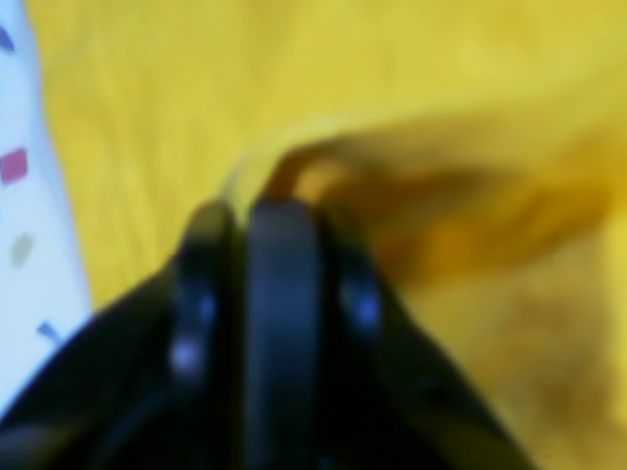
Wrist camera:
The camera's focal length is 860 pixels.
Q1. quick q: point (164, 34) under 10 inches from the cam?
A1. yes

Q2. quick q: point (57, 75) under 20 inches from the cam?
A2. yes

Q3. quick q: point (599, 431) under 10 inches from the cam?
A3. yes

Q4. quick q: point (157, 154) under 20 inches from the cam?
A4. yes

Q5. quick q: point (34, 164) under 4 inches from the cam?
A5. no

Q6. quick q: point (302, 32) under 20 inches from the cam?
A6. yes

